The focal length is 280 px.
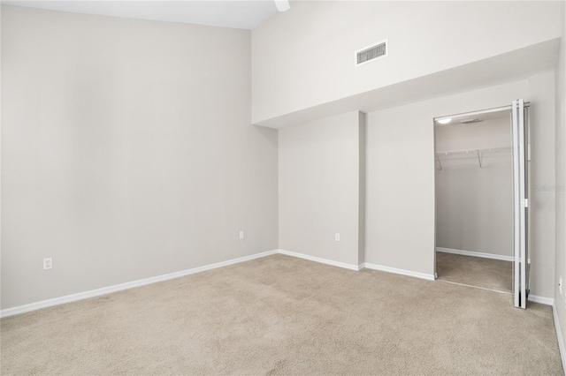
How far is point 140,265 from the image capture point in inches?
136

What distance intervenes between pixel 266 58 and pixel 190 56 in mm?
1162

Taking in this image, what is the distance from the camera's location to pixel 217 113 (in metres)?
4.18

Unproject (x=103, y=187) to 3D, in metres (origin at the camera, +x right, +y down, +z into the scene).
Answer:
(-2.04, -0.01, 3.18)

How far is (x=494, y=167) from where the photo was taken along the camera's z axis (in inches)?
177

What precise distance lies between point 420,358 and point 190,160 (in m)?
3.36

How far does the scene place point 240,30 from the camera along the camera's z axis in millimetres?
4465

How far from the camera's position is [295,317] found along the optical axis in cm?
254

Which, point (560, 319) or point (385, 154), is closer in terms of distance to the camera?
point (560, 319)

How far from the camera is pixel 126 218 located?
11.0 ft

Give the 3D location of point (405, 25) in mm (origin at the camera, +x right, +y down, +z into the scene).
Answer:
(1233, -1642, 2811)

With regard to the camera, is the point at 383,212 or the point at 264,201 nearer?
the point at 383,212

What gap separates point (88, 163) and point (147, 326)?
188cm

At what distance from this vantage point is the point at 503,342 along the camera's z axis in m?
2.10

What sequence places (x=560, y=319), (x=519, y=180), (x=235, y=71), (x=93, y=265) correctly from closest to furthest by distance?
(x=560, y=319), (x=519, y=180), (x=93, y=265), (x=235, y=71)

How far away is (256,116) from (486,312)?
381cm

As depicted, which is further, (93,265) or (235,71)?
(235,71)

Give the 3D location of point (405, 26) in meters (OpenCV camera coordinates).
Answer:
(1.23, -1.62, 2.81)

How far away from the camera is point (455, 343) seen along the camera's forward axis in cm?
209

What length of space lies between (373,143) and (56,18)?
3.99m

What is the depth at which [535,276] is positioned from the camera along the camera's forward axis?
2.77 metres

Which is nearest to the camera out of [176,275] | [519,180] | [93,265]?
[519,180]

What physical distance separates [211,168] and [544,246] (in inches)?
156
